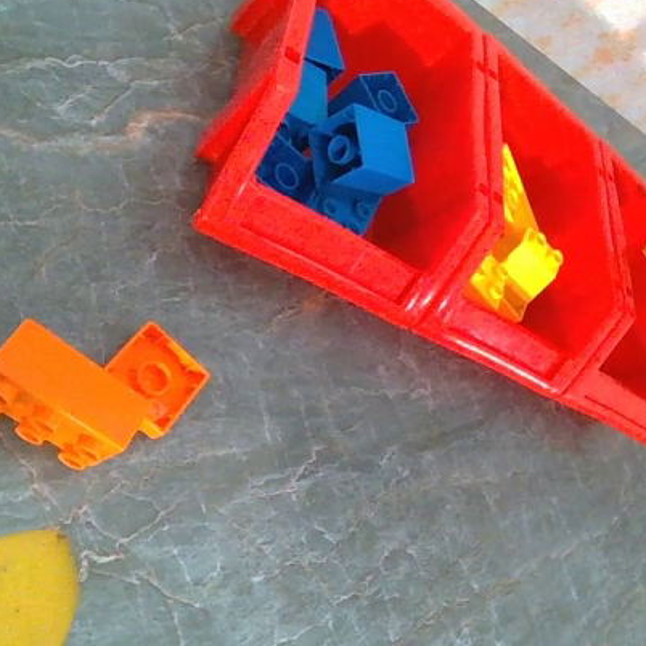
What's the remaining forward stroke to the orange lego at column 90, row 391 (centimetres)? 10.0 centimetres.
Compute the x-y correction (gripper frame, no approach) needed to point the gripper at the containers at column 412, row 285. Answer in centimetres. Right by 1.5 centimetres, down by 4.3 centimetres.
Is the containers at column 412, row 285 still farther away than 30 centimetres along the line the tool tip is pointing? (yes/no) No.
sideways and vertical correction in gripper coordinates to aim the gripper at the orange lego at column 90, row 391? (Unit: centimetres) Left by 9.2 centimetres, down by 3.4 centimetres.
